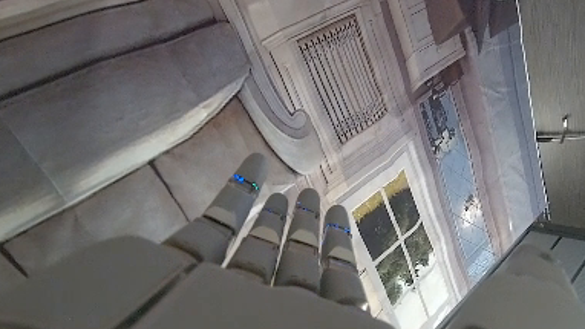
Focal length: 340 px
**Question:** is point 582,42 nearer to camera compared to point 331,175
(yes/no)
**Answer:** No.

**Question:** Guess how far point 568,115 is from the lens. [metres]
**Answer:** 1.671m.

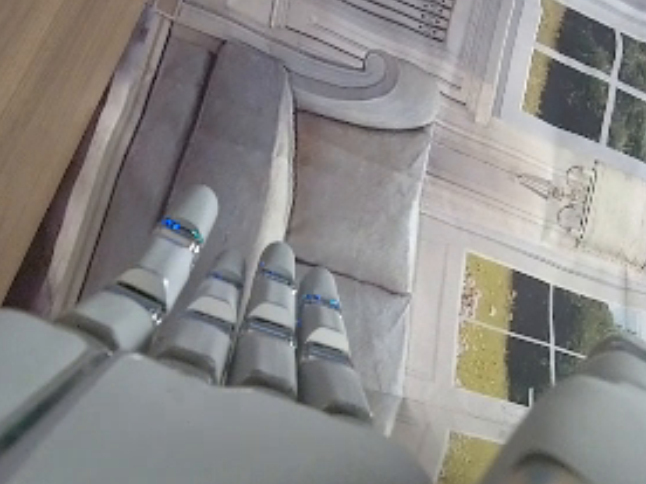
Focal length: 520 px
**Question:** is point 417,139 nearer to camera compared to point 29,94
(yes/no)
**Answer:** No.

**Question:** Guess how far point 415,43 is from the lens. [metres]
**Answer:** 0.623m.

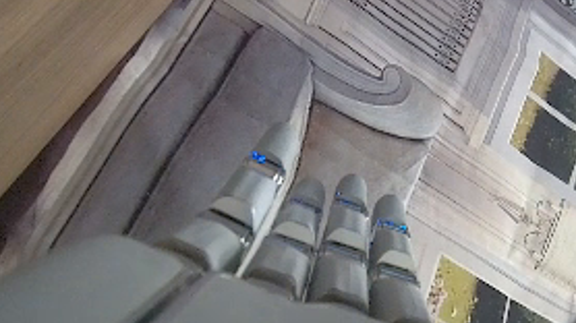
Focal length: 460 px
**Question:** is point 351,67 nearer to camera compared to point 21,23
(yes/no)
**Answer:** No.

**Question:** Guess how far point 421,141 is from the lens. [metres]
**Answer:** 0.593m.

